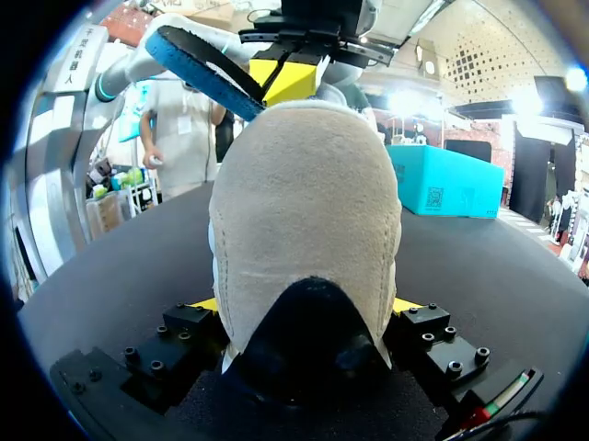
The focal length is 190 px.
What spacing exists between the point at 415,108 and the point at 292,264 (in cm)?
630.6

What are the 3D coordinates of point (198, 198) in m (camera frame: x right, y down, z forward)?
(-0.299, -0.075, 0.469)

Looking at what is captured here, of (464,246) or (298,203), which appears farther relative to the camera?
(464,246)

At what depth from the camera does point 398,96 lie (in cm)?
426.4

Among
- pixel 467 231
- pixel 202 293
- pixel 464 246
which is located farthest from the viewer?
pixel 467 231

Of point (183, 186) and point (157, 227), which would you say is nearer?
point (157, 227)

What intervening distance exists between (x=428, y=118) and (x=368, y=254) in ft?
20.937

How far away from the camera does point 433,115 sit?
417.6 centimetres

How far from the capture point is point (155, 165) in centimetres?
66.8

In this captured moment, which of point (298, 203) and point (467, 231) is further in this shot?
point (467, 231)

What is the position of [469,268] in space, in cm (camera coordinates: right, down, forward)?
(19.3, 5.1, 16.7)

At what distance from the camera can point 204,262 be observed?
189mm

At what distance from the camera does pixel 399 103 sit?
4334 mm

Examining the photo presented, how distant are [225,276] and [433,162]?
0.385 m

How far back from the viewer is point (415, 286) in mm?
153

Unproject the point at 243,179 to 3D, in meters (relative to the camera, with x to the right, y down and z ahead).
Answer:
(-0.021, -0.015, 0.061)

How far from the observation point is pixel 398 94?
4.236m

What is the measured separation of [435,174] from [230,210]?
383 mm

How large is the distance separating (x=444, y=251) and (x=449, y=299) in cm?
10.2

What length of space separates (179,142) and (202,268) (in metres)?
0.876

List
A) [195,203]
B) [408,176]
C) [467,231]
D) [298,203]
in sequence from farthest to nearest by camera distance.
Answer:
[195,203] → [408,176] → [467,231] → [298,203]

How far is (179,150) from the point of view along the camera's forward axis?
0.740m

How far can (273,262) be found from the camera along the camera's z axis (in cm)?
5.8
